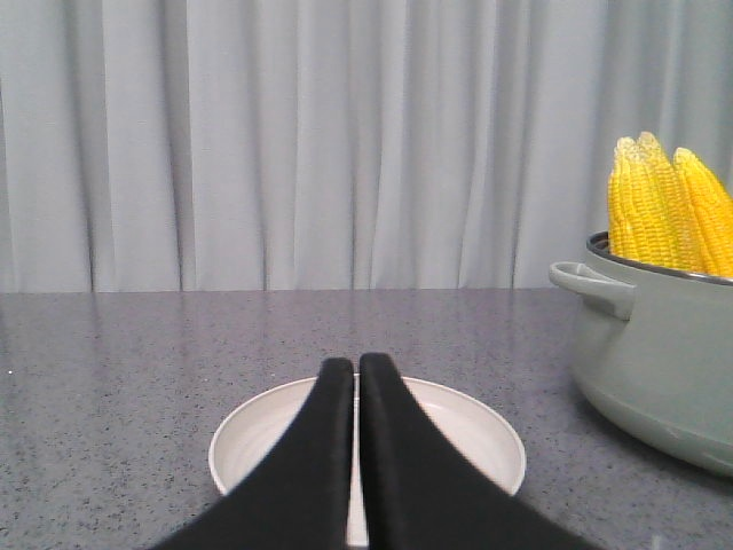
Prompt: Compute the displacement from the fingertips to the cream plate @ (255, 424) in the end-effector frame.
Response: 0.065 meters to the left, 0.189 meters down, 0.229 meters forward

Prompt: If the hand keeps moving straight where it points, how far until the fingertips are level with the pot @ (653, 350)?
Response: 0.218 meters

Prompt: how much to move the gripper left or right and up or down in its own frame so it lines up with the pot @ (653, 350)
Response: 0.199 meters to the right, 0.124 meters down

